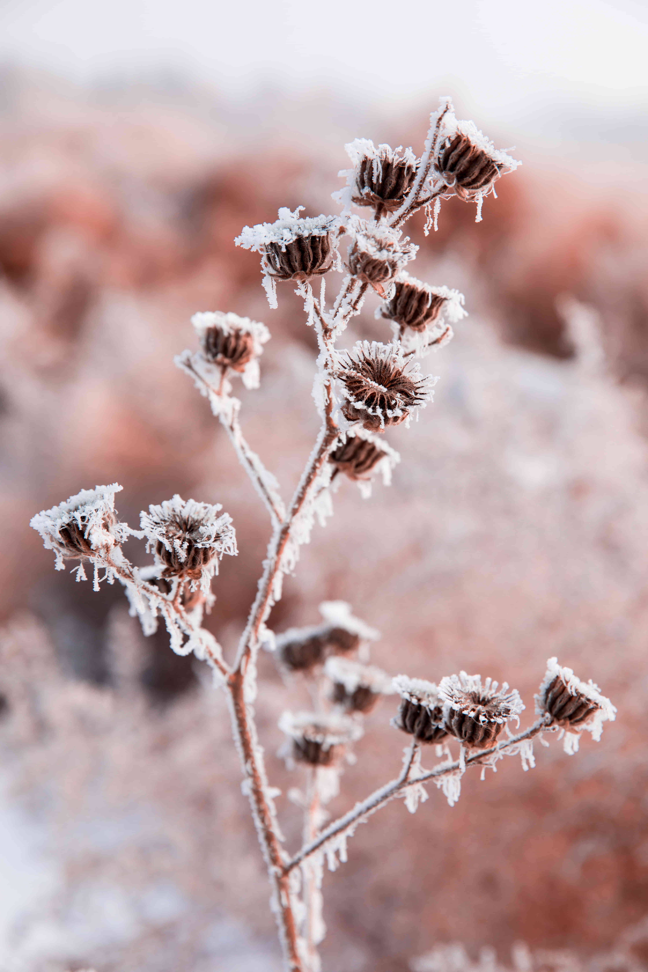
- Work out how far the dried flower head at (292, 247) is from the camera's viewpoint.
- 14.2 centimetres.
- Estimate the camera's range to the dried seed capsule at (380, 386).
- 13.7 centimetres.
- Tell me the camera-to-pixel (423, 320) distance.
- 16.2 centimetres.
